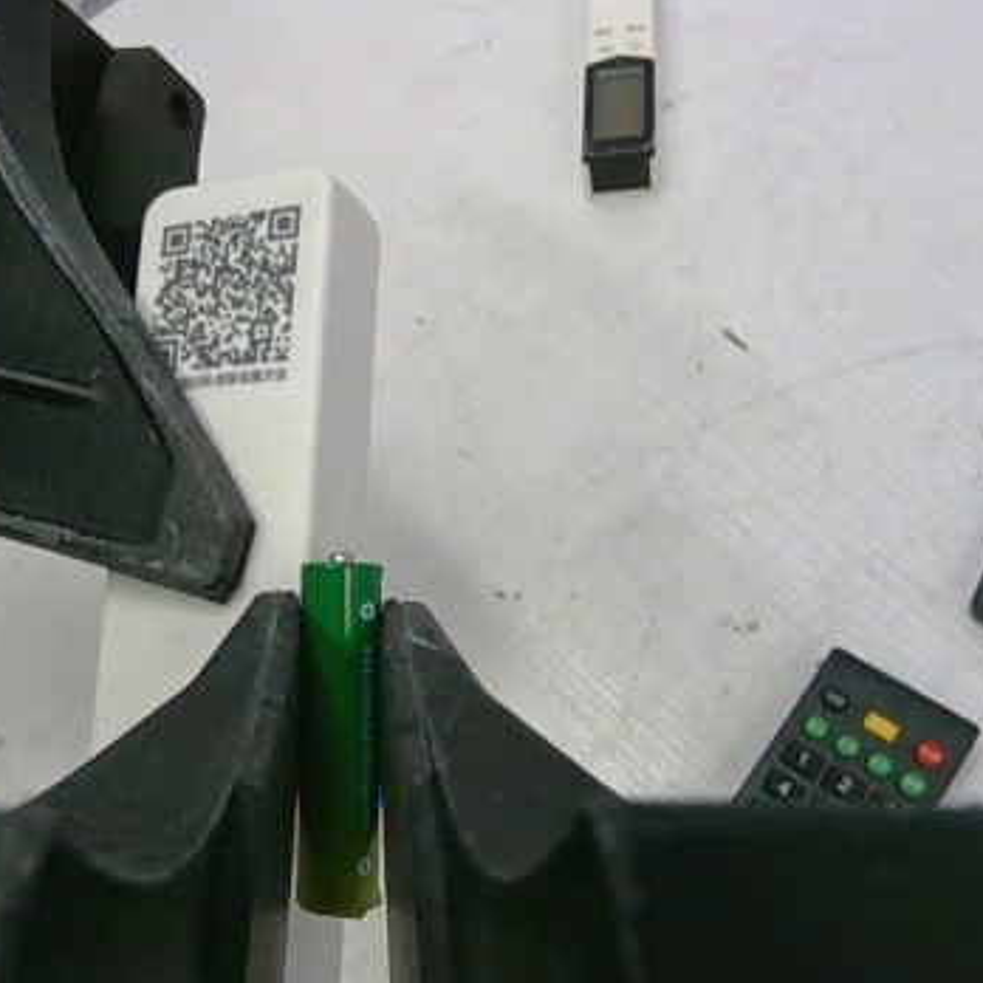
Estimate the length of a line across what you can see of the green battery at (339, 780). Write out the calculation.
Physical size ≈ 4.4 cm
Endpoints: (338, 916), (341, 555)
Size in the image = √((341 − 338)² + (916 − 555)²) = 361 px
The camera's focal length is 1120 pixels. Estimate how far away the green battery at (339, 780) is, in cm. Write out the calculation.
Distance = focal length × physical size ÷ size in the image = 1120 × 4.4 ÷ 361 = 13.7 cm
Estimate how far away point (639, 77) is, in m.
0.453
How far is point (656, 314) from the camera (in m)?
0.430
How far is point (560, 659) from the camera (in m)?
0.378
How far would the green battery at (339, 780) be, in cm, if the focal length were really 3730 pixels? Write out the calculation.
Distance = focal length × physical size ÷ size in the image = 3730 × 4.4 ÷ 361 = 45.5 cm
